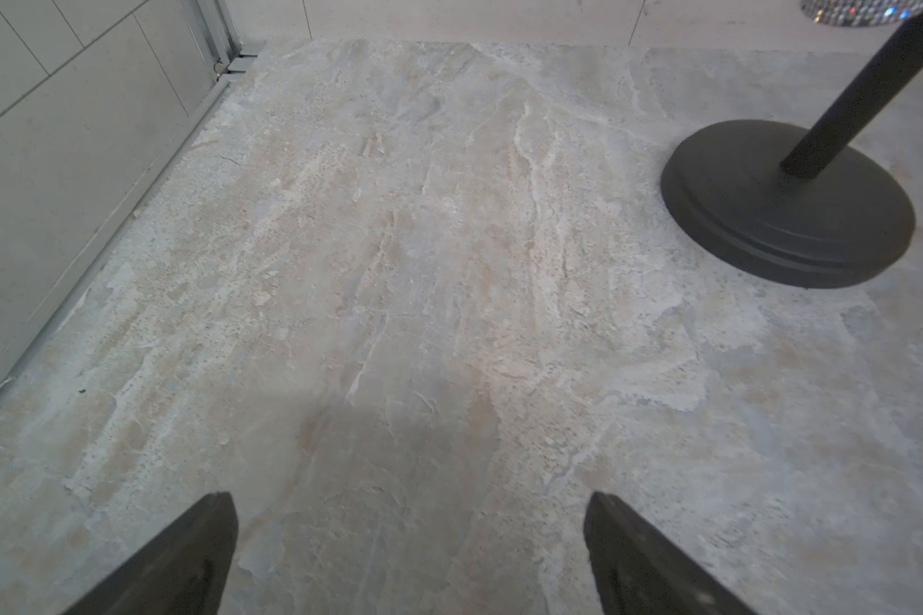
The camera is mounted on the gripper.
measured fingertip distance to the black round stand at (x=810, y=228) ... 21.9 centimeters.
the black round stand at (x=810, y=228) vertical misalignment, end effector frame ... Up by 2.8 centimeters.
